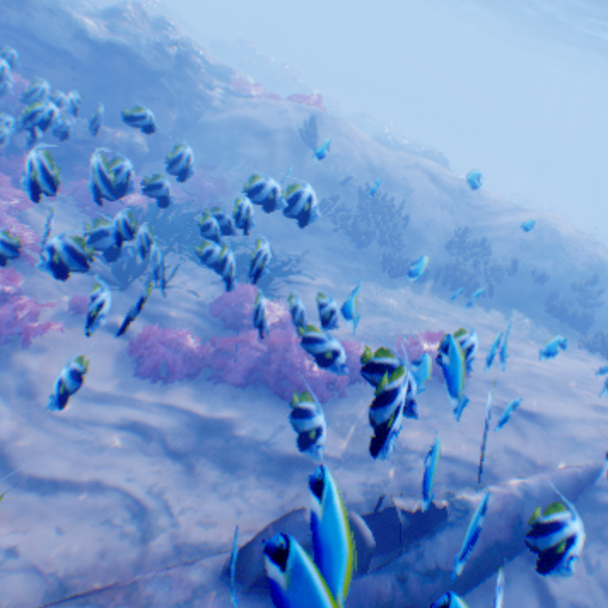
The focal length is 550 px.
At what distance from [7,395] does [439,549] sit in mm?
5613

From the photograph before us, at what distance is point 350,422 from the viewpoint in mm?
8873

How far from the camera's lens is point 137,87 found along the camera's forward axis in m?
15.3

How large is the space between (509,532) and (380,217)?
34.4ft

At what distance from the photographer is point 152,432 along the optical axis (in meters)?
8.21

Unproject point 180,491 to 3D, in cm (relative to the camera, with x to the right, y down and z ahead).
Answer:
(-140, 216, 749)

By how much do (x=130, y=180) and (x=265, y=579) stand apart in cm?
469

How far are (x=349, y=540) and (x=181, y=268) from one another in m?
10.5

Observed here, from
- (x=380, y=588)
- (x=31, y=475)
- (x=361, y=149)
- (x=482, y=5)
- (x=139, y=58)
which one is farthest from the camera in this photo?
(x=482, y=5)

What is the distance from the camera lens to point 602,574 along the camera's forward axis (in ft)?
22.1

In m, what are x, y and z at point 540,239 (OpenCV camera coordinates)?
(7.35, -1.99, 15.92)

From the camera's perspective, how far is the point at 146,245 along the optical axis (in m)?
6.39

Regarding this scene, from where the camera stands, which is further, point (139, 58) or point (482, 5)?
point (482, 5)

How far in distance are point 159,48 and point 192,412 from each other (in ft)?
35.6

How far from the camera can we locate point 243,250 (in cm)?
1449

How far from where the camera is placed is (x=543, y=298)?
1503cm

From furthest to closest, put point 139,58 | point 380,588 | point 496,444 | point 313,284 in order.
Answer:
point 139,58
point 313,284
point 496,444
point 380,588

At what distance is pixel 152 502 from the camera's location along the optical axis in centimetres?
728

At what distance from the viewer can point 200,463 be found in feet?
26.0

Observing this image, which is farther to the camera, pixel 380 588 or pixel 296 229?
pixel 296 229

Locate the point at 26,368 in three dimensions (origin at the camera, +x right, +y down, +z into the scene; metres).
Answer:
(-3.62, 0.73, 8.41)

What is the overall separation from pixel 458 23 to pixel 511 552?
56.5 metres

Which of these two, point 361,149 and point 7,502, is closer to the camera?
point 7,502
